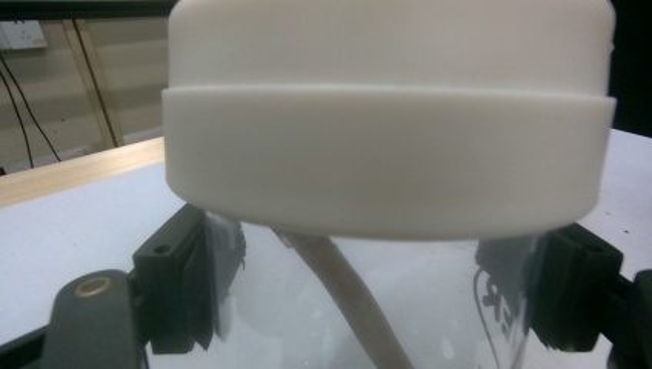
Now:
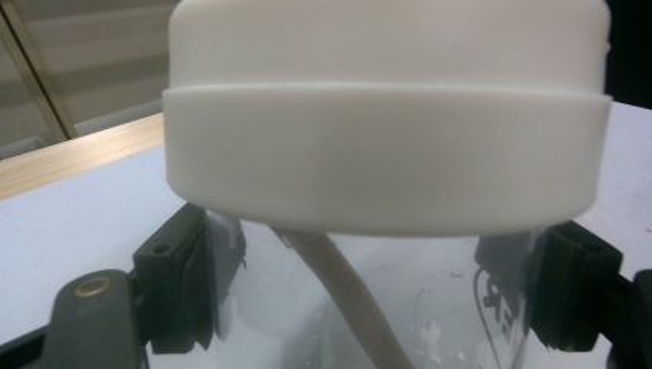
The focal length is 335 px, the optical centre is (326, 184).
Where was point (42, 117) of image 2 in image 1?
[97, 128]
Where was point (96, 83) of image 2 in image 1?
[145, 100]
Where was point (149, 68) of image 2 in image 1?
hidden
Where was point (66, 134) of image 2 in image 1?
[115, 144]
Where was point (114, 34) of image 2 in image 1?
[165, 58]
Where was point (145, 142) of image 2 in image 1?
hidden
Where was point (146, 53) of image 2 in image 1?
hidden
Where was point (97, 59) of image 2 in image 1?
[149, 79]
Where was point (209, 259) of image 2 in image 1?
on the gripper
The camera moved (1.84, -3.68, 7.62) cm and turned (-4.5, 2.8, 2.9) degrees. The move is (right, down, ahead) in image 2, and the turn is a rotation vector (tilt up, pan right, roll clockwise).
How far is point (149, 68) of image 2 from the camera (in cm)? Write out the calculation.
Same point in image 1: hidden, so can't triangulate
Depth by eye ≈ 127.6 cm
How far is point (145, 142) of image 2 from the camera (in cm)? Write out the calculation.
Same point in image 1: hidden, so can't triangulate
Depth by eye ≈ 30.1 cm
